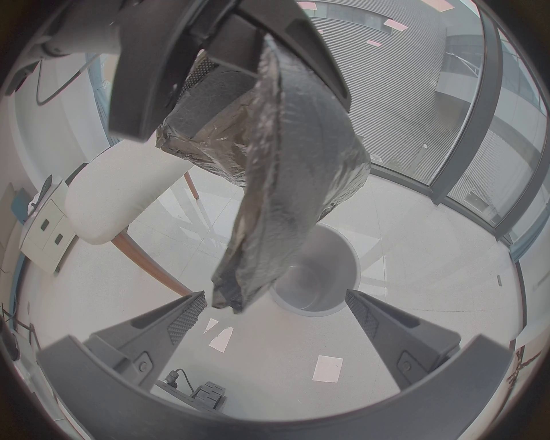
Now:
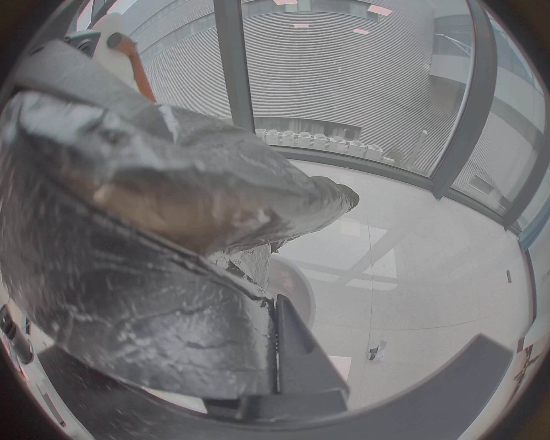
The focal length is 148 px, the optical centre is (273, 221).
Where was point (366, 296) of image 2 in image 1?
[381, 282]
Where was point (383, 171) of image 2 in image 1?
[390, 176]
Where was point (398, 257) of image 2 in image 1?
[405, 250]
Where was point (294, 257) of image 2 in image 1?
hidden
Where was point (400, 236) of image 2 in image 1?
[406, 233]
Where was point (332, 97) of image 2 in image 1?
hidden
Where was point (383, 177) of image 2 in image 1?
[389, 182]
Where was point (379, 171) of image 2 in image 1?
[386, 176]
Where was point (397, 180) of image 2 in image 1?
[402, 185]
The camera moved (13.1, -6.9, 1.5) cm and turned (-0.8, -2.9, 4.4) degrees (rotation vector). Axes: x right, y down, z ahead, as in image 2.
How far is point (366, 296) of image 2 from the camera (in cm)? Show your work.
In image 1: (381, 282)
Lens distortion: too large to triangulate
Estimated depth ≈ 42.8 cm
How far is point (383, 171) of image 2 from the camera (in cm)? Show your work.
In image 1: (390, 176)
Lens distortion: too large to triangulate
Estimated depth ≈ 76.2 cm
